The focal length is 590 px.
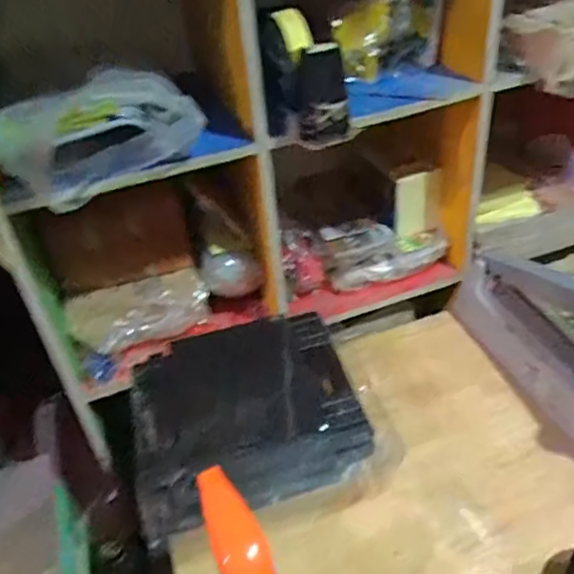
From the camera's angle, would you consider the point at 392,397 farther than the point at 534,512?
Yes

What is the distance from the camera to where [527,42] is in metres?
0.734

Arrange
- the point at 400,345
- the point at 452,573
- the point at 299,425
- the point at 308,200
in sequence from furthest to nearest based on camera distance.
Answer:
the point at 308,200 > the point at 400,345 > the point at 299,425 > the point at 452,573

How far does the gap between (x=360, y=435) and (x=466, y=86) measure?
446 mm

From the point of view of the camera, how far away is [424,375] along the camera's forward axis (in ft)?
2.675

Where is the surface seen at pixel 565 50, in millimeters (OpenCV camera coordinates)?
(334, -283, 717)

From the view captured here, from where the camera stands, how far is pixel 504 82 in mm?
770

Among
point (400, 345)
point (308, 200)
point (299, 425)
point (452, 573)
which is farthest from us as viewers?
point (308, 200)

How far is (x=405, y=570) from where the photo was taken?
0.614 metres

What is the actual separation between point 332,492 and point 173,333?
31.3cm

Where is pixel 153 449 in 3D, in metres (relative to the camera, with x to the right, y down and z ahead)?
(-0.158, 0.193, 0.702)

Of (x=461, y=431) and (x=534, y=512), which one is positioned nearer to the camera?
(x=534, y=512)

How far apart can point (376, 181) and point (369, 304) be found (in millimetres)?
226

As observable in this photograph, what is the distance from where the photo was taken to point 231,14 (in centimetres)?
60.7

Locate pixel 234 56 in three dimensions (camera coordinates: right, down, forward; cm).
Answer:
(-5.7, -24.9, 64.1)

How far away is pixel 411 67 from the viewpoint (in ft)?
2.608

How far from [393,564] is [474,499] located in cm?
13.1

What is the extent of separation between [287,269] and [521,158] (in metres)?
0.577

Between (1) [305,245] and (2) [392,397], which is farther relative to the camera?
(1) [305,245]

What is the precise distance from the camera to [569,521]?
2.128ft

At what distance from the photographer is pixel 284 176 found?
1061 millimetres

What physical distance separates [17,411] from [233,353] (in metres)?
0.525

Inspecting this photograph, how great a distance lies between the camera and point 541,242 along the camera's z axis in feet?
3.119
